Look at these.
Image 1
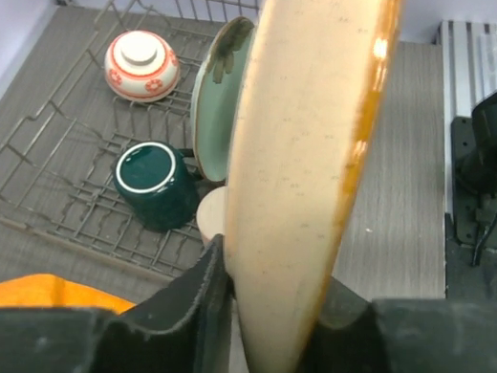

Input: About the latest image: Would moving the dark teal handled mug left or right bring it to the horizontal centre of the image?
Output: Right.
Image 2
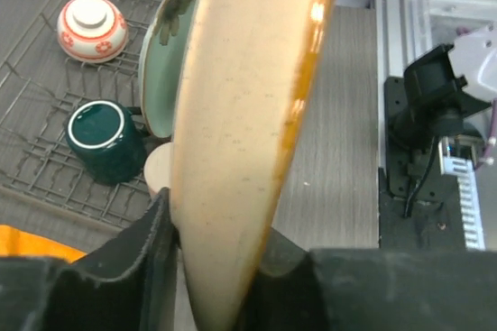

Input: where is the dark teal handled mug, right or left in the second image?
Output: Left.
